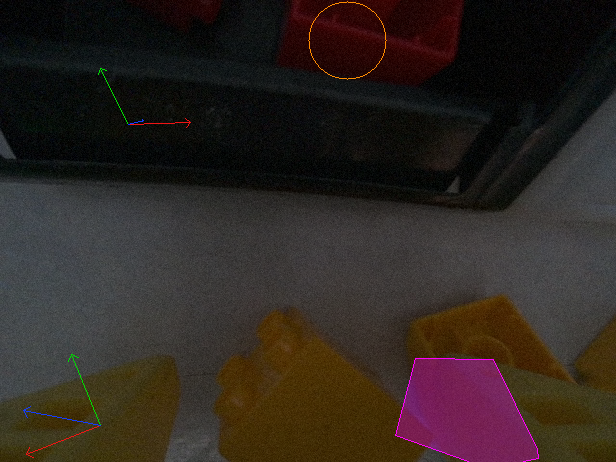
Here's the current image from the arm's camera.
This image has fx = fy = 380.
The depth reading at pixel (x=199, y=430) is 107 mm.
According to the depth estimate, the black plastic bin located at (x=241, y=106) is 67 mm from the camera.
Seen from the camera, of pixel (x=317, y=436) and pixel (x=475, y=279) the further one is pixel (x=475, y=279).
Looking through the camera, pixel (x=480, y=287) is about 123 mm away.
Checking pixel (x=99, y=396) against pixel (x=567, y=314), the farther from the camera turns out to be pixel (x=567, y=314).
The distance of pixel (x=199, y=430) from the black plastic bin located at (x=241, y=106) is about 91 mm.
